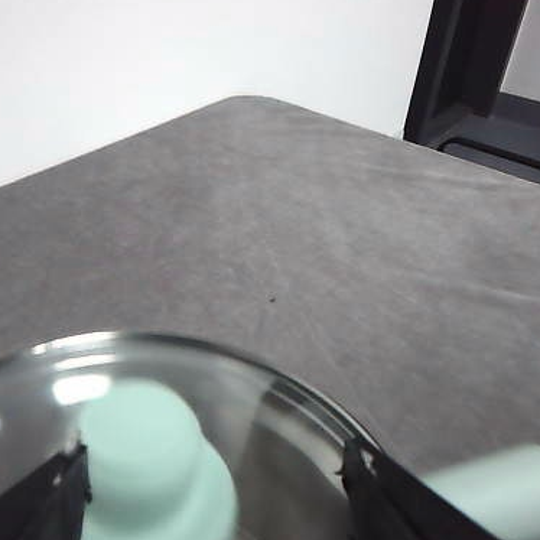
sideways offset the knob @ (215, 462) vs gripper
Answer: 0.2cm to the left
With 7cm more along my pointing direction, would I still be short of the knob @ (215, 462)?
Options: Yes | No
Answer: No
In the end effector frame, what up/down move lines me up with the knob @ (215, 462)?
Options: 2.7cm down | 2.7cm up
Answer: 2.7cm down
